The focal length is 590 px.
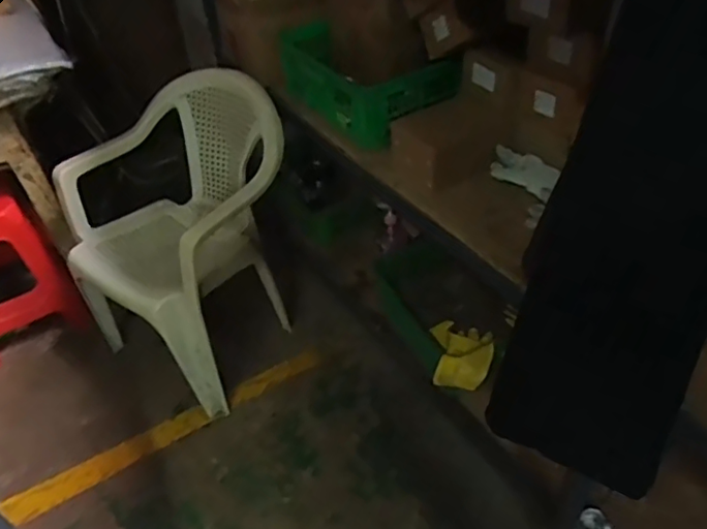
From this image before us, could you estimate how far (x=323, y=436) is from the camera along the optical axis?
1522 millimetres

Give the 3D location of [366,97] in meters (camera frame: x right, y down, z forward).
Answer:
(0.026, -0.337, 1.188)

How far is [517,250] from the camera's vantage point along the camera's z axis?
97.8cm

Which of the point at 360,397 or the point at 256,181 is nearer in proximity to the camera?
the point at 256,181

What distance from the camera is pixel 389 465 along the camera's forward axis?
144.8cm

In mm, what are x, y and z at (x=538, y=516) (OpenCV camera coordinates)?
(404, 550, 1286)

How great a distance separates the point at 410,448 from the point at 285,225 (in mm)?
708

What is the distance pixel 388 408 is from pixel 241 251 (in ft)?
1.818

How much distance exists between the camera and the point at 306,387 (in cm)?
161.8

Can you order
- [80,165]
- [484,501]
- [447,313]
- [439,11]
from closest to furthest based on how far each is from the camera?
1. [439,11]
2. [484,501]
3. [80,165]
4. [447,313]

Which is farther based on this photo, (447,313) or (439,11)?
(447,313)

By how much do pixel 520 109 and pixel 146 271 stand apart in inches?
37.51

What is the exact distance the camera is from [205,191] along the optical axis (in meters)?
1.617

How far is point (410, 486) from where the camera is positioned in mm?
1401

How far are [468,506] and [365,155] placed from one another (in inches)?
32.58

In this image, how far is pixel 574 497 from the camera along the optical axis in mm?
1251

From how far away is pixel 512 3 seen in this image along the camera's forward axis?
0.960 meters

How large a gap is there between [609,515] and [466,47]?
3.086 feet

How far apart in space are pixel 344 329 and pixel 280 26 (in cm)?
82.0

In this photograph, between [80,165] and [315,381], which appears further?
[315,381]

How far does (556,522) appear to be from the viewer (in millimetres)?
1268

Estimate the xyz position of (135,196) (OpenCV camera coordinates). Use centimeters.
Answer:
(-84.3, -26.2, 227.9)

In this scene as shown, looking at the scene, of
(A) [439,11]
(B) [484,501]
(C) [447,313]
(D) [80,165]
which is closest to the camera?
(A) [439,11]
